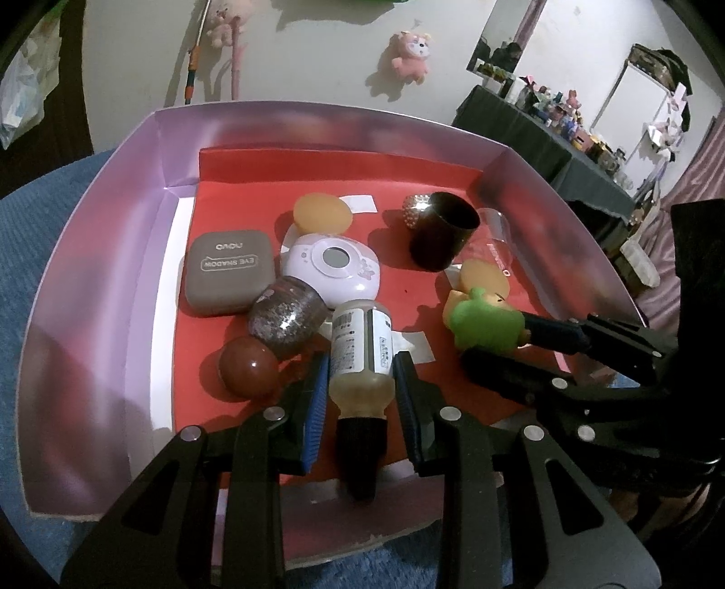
Prompt: If the picture were reflected across its vertical centre line, is the small bottle seen at (x=360, y=349) then to the right or left of the grey eye shadow compact?
Response: left

Prompt: From a fixed spot the same distance from both, which of the brown ball seen at (x=248, y=367) or the grey eye shadow compact would need more zoom to fill the frame?
Response: the brown ball

Prompt: Treating the picture as a map oriented with north at the top, which is further south: the grey eye shadow compact or the brown ball seen at (x=248, y=367)?
Response: the brown ball

Prompt: Suppose the brown ball seen at (x=248, y=367) moved straight down the image without any sideways drift. Would it end up in the right half of the frame?
Response: no

Prompt: Using pixel coordinates with the origin at the top-left corner, does the grey eye shadow compact have a smaller x value than the small bottle seen at (x=360, y=349)?
Response: yes

Prompt: Scanned at equal distance, which of the grey eye shadow compact or the brown ball seen at (x=248, y=367) would fill fewer pixels of a time-of-flight sensor's image?
Response: the brown ball

